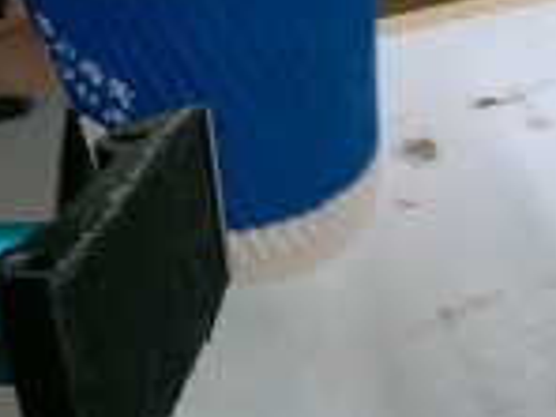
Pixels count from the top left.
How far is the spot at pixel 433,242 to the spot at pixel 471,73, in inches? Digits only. 7.5
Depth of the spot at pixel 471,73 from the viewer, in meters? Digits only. 0.550
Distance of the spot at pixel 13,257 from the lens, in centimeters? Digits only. 7.7
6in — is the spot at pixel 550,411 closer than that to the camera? no
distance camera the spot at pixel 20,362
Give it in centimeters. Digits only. 7.6
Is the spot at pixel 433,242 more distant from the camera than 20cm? yes
